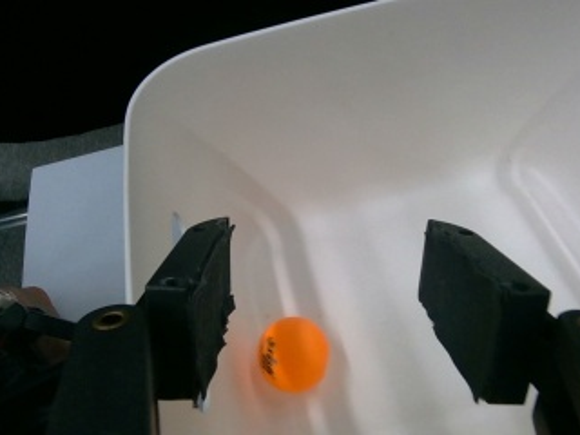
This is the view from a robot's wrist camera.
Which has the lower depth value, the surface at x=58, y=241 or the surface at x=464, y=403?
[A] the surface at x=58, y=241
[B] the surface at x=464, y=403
[B]
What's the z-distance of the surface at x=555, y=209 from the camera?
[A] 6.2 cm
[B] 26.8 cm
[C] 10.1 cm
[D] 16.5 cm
[B]
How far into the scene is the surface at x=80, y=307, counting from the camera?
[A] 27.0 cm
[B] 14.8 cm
[A]
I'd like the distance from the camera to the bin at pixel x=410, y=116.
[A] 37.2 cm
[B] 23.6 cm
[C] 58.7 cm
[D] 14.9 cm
[B]
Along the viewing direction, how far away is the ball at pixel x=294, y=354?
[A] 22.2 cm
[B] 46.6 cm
[A]
